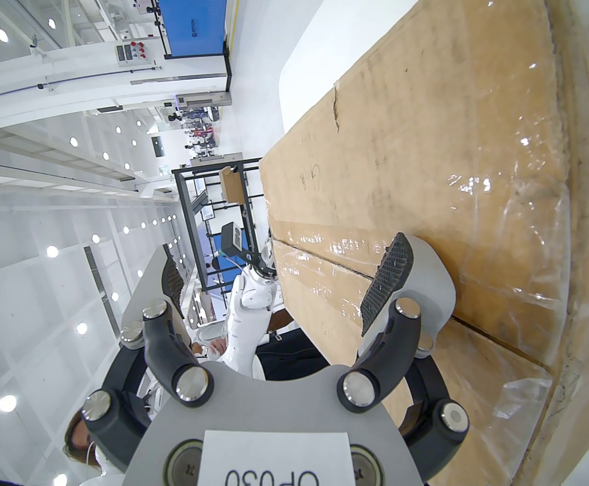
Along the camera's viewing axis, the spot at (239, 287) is 543mm out.
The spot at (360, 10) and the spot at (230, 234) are 404mm apart.
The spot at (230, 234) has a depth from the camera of 437mm.
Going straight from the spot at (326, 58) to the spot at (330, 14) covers 61mm.
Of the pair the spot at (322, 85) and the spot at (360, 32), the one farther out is the spot at (322, 85).
